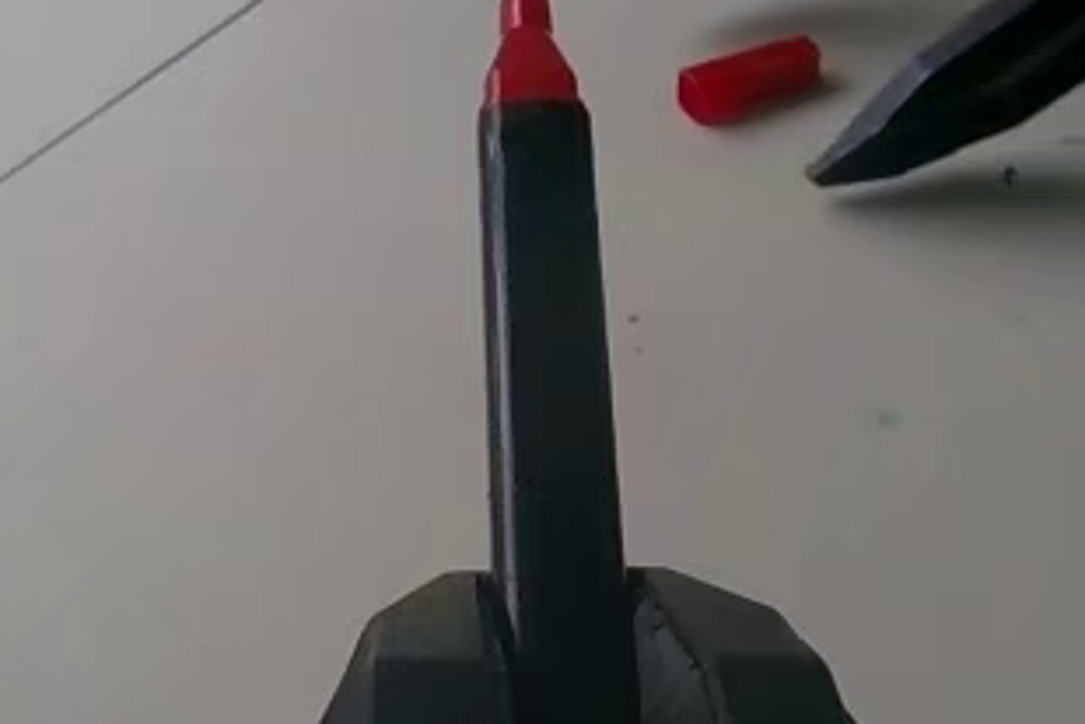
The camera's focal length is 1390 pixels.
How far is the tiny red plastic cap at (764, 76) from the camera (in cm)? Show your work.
True size ≈ 3.2 cm
Edge pixels: (680, 105), (819, 58)
Size in pixels = √((819 − 680)² + (105 − 58)²) = 147 px
Depth = focal length × true size ÷ size in pixels = 1390 × 3.2 ÷ 147 = 30.3 cm
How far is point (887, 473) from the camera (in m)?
0.23
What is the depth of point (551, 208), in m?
0.11
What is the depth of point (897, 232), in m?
0.26
